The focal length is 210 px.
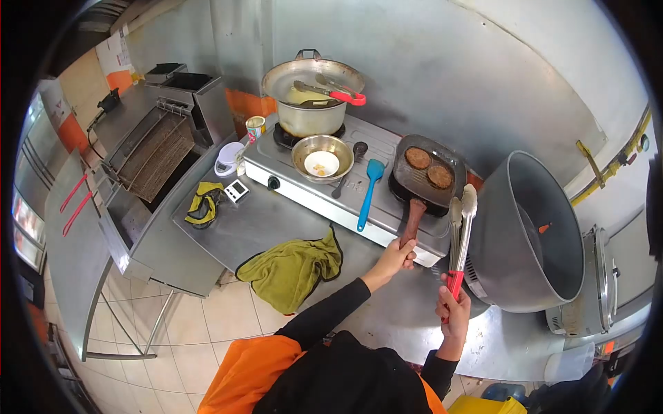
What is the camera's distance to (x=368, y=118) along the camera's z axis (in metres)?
0.822

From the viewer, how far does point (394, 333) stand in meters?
0.512

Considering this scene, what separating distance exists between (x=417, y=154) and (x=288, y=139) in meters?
0.424

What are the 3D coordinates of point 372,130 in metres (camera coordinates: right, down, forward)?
(0.121, -0.281, 0.733)

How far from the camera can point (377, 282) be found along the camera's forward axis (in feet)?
1.278

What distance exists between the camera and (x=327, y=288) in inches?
22.26

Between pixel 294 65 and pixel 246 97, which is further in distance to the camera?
pixel 246 97

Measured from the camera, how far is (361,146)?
645 millimetres

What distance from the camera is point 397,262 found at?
1.325ft

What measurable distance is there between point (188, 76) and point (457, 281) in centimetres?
104.9

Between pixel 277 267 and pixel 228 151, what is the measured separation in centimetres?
47.2

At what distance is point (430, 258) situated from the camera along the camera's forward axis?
553 mm

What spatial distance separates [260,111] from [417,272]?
0.992 metres

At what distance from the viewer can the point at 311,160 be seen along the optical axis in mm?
618

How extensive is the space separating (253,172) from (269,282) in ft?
1.168

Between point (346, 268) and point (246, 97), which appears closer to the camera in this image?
point (346, 268)

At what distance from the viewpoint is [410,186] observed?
57.1 centimetres

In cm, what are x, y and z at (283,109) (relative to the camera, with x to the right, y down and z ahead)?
(-16.1, -28.3, 55.1)

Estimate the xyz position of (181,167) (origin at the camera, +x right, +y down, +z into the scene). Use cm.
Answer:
(-69.0, -17.8, 73.3)

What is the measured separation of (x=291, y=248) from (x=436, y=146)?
55.7 centimetres

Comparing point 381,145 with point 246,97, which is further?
point 246,97
